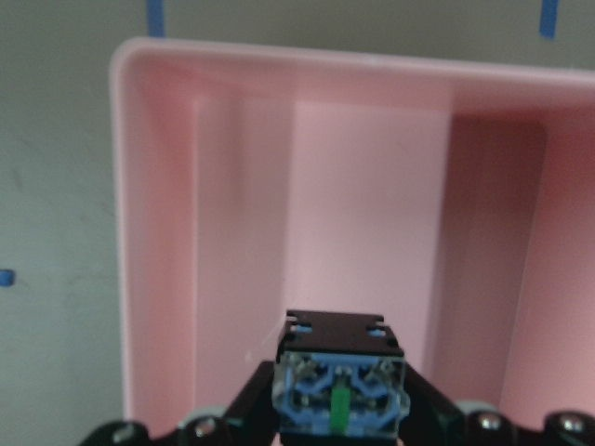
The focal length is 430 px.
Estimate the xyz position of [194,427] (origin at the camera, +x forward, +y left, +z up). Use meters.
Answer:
(0.105, 0.025, -0.050)

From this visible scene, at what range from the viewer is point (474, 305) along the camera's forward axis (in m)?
0.29

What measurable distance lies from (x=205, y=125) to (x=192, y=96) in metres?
0.02

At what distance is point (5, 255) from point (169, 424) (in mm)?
153

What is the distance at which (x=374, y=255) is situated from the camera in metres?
0.28

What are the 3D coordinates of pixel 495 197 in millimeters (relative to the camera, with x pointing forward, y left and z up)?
(278, -127, 18)

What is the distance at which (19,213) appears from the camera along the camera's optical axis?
0.907 ft

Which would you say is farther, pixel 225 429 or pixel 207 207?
pixel 207 207

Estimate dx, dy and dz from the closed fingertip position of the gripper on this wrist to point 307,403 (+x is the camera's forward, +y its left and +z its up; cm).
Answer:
(-4.0, 1.0, 0.8)

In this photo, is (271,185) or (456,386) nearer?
(271,185)

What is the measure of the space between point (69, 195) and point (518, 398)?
0.33m

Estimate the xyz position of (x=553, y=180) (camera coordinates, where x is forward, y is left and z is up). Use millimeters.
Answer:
(270, -160, 28)

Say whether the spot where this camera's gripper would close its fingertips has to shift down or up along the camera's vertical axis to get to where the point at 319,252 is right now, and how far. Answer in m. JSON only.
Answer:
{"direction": "up", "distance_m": 0.040}

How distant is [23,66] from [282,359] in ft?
0.82

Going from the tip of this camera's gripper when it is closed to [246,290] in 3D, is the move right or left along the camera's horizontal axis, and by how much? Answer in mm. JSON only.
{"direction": "left", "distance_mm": 46}

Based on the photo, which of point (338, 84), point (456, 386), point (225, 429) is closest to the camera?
point (225, 429)

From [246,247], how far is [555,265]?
0.639 feet

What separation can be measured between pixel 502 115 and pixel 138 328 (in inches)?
9.30

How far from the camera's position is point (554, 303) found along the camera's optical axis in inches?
10.59

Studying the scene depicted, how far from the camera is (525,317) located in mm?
291

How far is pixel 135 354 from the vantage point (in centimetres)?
20.6

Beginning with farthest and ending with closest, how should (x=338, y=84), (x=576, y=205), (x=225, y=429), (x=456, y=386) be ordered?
(x=456, y=386)
(x=576, y=205)
(x=338, y=84)
(x=225, y=429)

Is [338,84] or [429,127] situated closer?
[338,84]

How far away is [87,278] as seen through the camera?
0.28m

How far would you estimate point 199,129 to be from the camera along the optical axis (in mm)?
266

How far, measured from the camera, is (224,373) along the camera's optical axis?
0.29 meters

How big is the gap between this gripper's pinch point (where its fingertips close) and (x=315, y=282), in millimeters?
127
